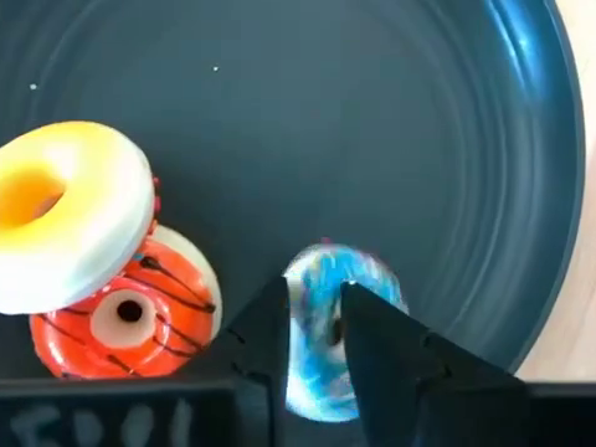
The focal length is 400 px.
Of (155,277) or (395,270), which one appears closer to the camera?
(155,277)

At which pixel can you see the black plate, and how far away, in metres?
(417, 149), 0.170 metres

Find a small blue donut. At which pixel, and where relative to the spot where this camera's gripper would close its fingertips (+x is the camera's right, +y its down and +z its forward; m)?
[333,325], offset (0.003, 0.007, -0.002)

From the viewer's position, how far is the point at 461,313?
0.174m

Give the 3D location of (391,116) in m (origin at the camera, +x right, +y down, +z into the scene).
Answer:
(0.039, -0.045, 0.169)

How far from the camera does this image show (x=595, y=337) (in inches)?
8.66

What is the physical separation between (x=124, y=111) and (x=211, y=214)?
4.8 centimetres

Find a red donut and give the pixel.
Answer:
[137,314]

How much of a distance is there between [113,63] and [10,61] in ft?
0.101

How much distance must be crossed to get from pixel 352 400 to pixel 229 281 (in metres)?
0.065

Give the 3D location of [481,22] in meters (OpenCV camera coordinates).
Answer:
(0.075, -0.082, 0.167)

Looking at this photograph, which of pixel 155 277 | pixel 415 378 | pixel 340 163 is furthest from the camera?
pixel 340 163

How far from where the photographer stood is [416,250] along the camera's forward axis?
0.554 feet

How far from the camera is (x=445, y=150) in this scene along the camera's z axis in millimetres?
171

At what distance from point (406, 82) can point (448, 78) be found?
0.059 feet

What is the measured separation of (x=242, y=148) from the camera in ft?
0.505

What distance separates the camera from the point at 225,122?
5.97 inches

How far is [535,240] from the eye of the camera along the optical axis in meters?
0.172

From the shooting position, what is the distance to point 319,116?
0.162 metres

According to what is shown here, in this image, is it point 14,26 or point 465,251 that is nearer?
point 14,26

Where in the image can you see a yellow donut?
[49,231]
